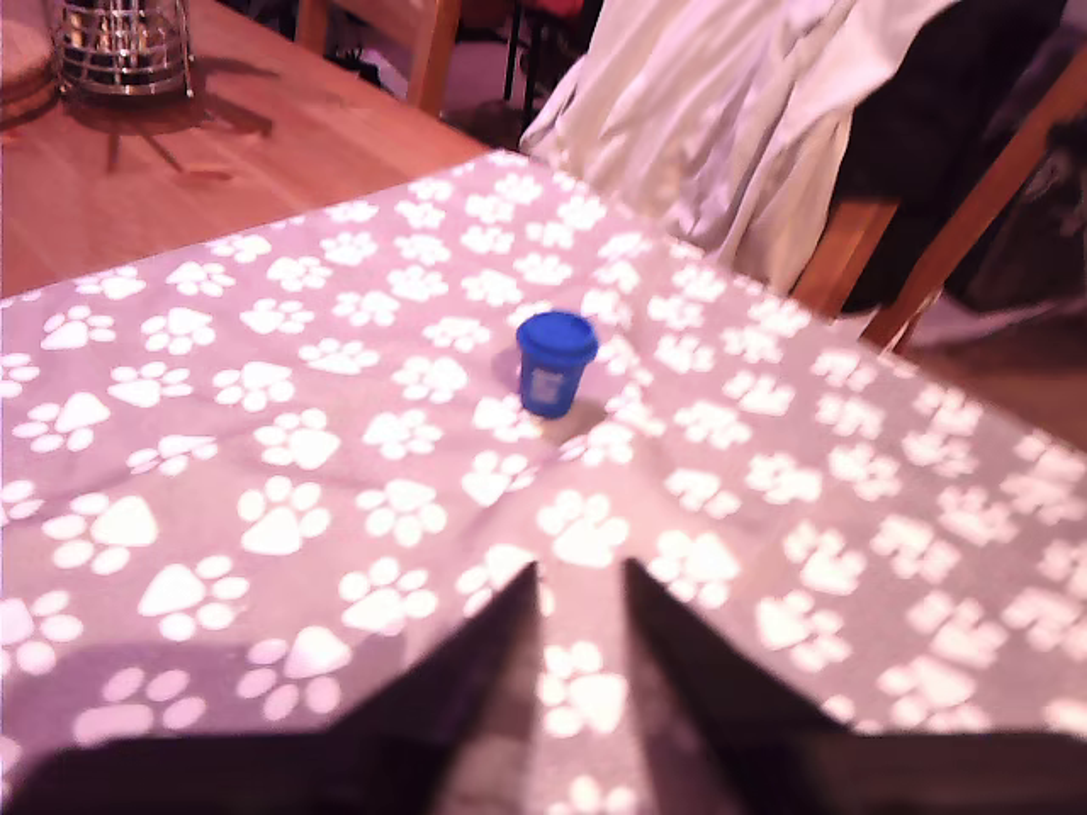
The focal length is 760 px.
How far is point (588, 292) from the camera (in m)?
0.42
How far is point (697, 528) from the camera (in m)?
0.30
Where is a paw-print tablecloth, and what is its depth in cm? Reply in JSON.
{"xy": [308, 511], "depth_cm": 28.1}
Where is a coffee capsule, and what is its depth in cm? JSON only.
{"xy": [556, 360], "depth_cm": 31.8}
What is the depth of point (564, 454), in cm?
31.9
